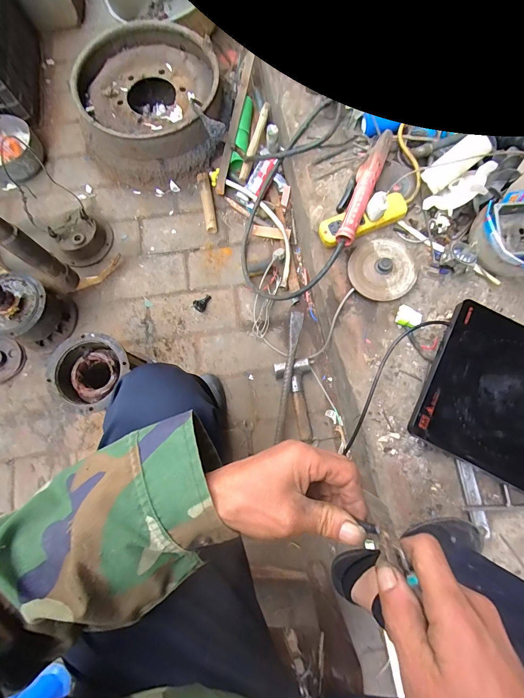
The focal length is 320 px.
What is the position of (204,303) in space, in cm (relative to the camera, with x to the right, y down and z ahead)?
(-15.3, -12.3, 86.3)

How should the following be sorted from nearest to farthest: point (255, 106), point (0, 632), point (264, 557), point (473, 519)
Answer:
point (0, 632) < point (473, 519) < point (264, 557) < point (255, 106)

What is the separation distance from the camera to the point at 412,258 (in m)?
0.721

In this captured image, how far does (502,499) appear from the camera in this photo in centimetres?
60.0

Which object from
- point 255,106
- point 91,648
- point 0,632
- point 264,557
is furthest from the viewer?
point 255,106

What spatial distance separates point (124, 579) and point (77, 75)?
1.176m

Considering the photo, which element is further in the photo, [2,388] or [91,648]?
[2,388]

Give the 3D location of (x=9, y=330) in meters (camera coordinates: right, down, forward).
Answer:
(-0.573, -0.042, 0.733)

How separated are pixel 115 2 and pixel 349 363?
52.07 inches

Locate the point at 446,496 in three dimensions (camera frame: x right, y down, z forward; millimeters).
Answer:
(351, 280, 613)

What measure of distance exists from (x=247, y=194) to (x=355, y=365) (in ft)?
1.888

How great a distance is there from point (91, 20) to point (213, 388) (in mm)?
1355

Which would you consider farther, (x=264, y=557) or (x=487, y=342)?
(x=264, y=557)

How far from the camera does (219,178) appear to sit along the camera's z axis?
0.942 meters

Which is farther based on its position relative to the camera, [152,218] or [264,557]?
[152,218]

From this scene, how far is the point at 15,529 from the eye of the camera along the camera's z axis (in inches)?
10.22

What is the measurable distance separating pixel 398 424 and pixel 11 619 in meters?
0.617

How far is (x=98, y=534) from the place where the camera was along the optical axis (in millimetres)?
251

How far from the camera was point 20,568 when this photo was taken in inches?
9.74

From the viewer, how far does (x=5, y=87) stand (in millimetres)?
865

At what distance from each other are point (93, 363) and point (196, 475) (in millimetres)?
540

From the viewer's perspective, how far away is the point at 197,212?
3.090 ft

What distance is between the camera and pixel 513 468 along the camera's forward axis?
0.552 m
